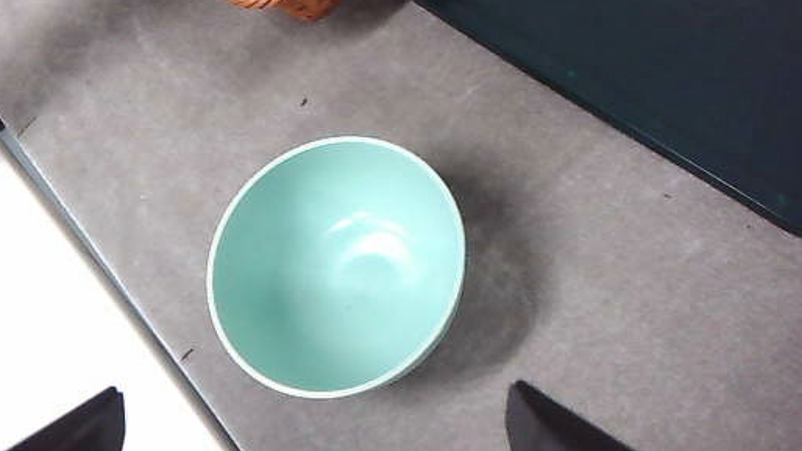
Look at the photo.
**In this picture, the teal bowl seen at [337, 266] is left of the gripper or right? Reply in plain English.**
The answer is right.

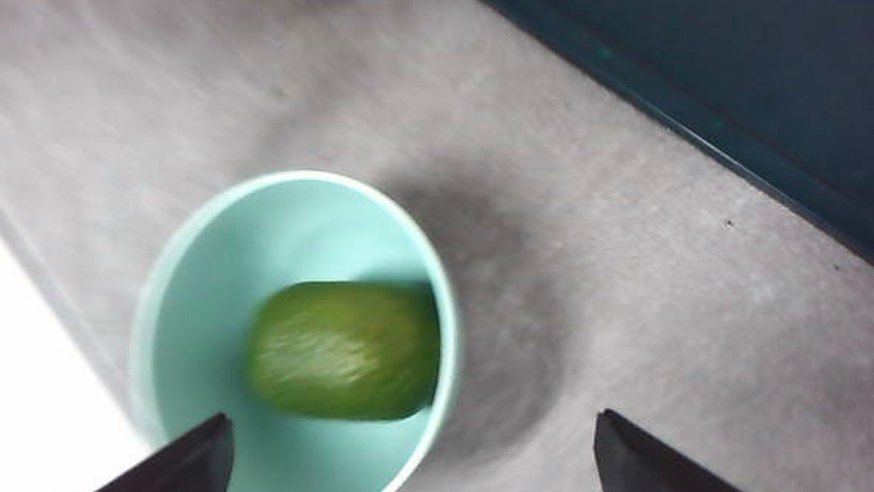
**In this picture, the bowl seen at [226, 278] is left of the gripper or right? Reply in plain English.**
The answer is left.

